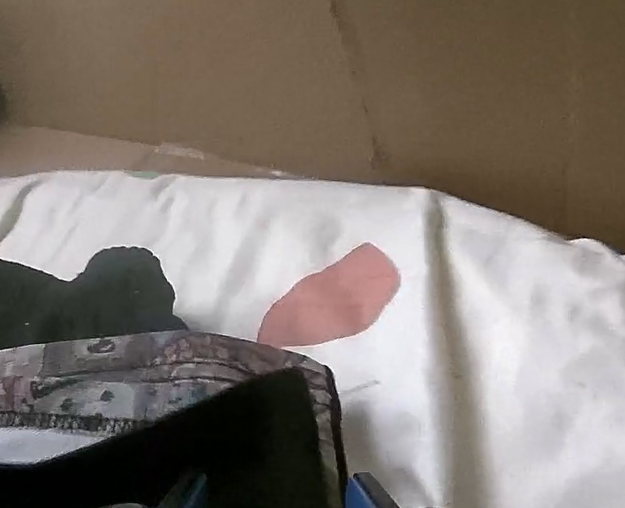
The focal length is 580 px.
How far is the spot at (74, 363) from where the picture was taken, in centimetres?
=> 19.4 cm.
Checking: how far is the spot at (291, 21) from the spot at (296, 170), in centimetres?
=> 11.2 cm.
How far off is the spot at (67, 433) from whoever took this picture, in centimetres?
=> 17.8 cm.
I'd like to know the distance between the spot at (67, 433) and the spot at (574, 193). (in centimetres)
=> 25.6 cm.
